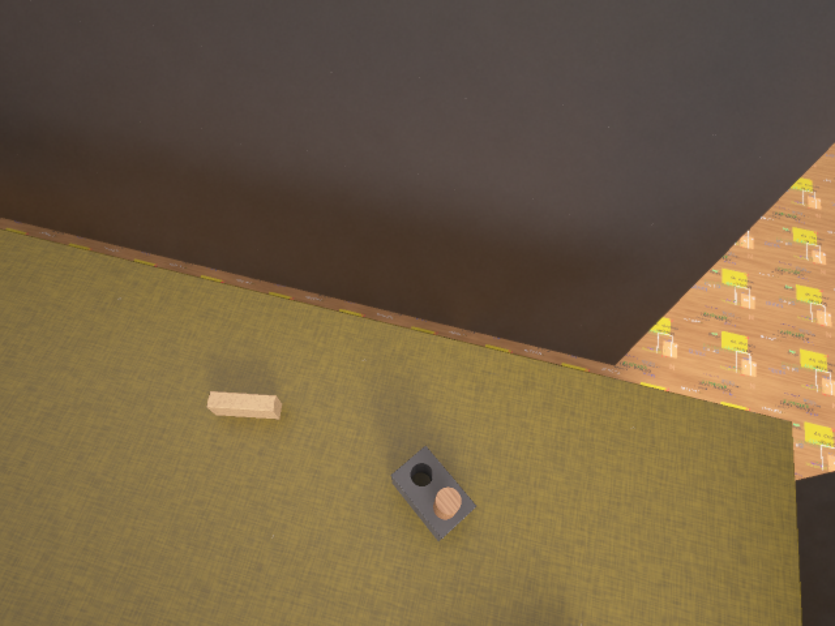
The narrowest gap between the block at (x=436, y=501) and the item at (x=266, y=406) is 14.0 cm.
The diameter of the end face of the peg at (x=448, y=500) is 2.2 cm.
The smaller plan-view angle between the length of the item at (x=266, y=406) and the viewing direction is 88 deg.
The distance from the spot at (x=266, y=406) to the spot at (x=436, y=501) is 20.9 cm.
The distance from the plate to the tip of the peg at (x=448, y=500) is 4.8 cm.
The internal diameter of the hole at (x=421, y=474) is 2.2 cm.
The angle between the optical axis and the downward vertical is 26 deg.
